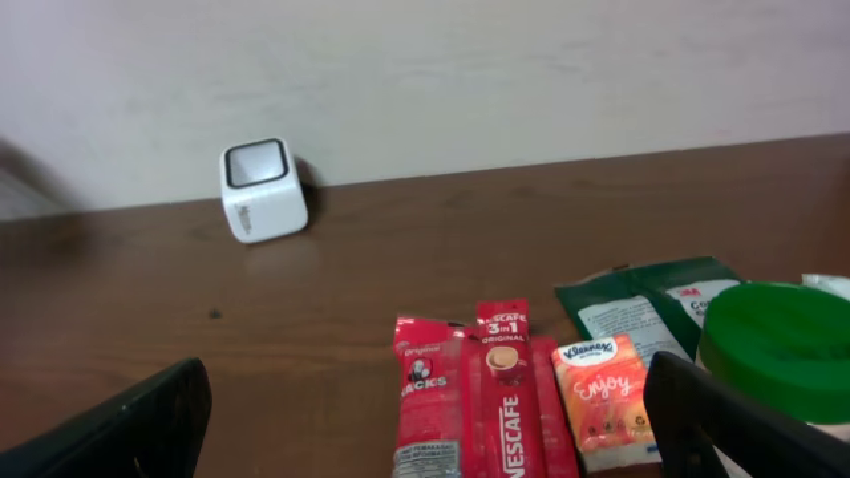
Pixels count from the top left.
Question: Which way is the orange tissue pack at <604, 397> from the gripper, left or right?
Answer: It's right for the orange tissue pack at <604, 397>.

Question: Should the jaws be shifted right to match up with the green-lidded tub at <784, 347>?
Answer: Yes

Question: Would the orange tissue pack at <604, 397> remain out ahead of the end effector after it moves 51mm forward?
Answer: Yes

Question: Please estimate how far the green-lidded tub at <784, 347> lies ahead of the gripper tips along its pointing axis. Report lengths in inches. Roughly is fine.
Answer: About 3in, forward only.

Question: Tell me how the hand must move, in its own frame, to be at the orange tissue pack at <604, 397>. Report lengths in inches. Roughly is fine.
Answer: You'd move 4in right, 4in down and 4in forward.

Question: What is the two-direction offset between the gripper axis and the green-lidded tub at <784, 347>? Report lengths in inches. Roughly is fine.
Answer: Go 6in right and 2in down.

